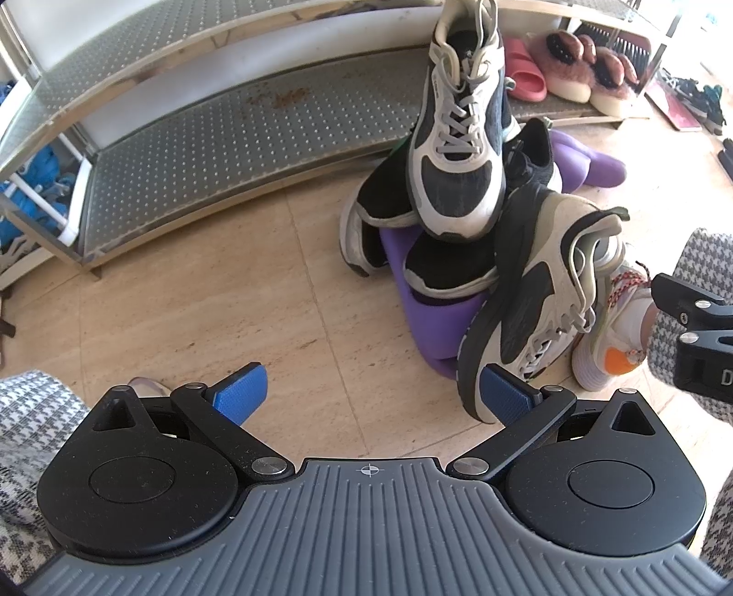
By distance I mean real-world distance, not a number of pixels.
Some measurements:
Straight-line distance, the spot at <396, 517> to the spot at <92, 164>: 82.5 cm.
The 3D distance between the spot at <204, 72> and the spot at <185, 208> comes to 29.2 cm.
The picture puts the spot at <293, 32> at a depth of 51.2 cm.
